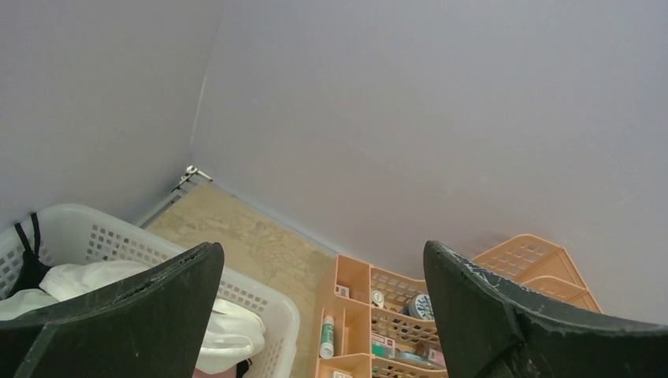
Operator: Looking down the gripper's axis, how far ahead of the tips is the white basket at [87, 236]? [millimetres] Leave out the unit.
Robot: 167
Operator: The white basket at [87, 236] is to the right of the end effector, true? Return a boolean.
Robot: false
